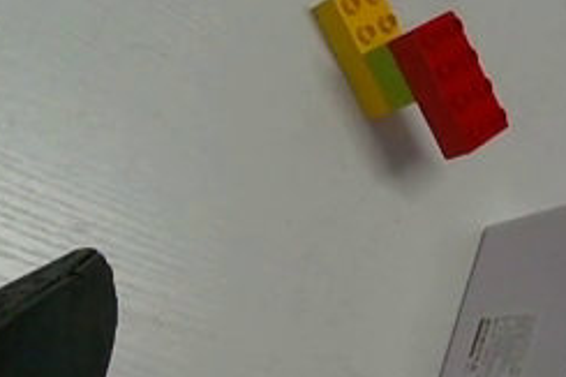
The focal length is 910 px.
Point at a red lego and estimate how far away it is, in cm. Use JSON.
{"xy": [440, 65], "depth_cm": 42.2}
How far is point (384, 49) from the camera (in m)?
0.437
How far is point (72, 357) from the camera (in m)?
0.132
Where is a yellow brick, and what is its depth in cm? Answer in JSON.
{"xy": [356, 19], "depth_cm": 44.8}
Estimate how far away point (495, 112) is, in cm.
43.8
